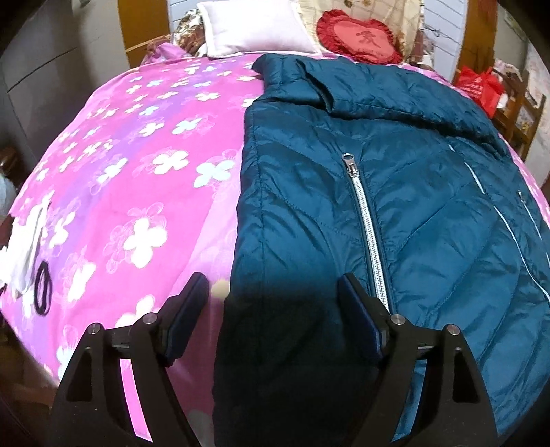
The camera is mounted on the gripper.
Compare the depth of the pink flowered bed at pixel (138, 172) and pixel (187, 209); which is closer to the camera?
pixel (187, 209)
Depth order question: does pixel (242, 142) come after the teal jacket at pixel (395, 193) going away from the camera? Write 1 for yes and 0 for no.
1
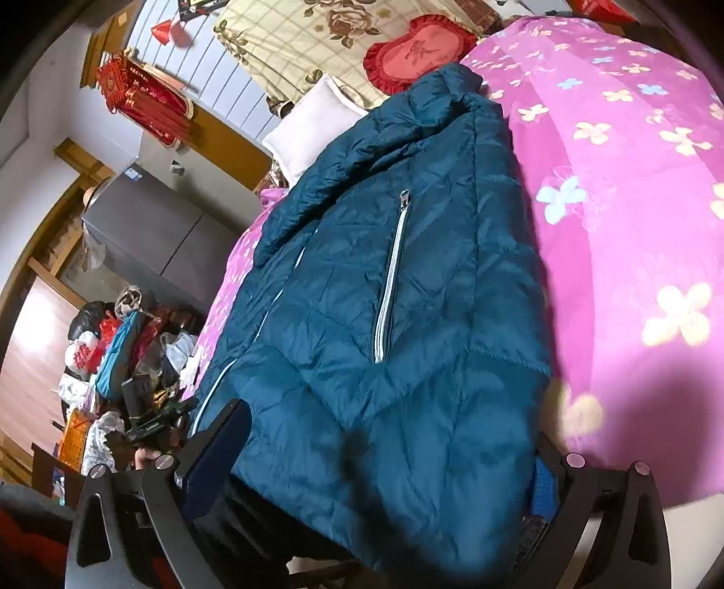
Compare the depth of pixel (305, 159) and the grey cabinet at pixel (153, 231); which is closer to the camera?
pixel (305, 159)
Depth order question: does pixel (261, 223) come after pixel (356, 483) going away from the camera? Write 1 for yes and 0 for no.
1
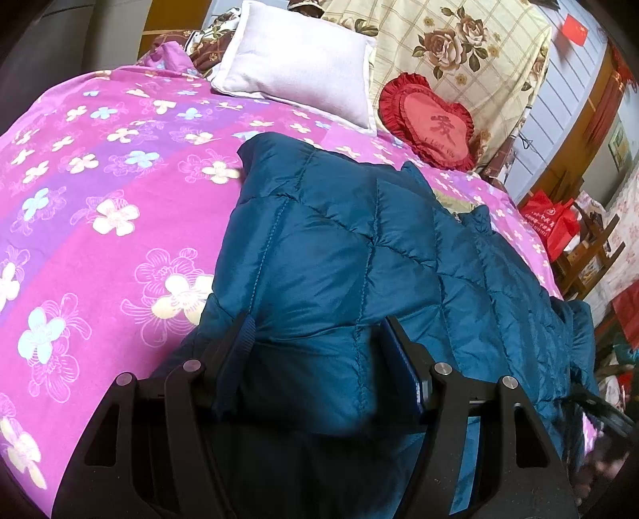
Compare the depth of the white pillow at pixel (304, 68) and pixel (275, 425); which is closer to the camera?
pixel (275, 425)
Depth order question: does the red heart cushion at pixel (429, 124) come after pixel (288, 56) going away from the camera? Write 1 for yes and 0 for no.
1
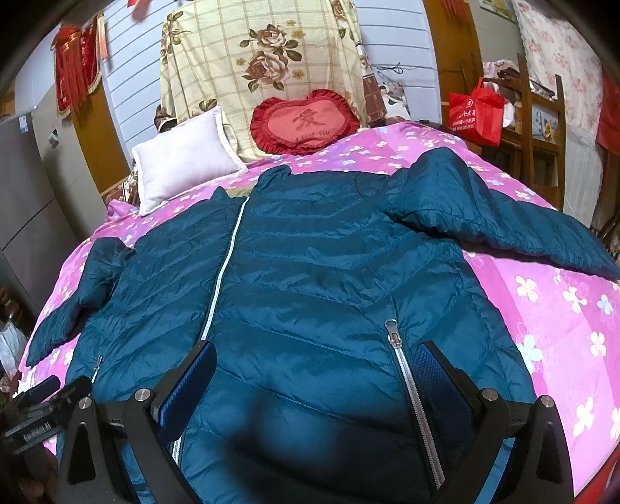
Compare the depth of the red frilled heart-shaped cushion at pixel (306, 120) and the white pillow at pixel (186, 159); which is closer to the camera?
white pillow
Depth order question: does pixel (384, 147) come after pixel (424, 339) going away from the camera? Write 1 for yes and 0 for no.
1
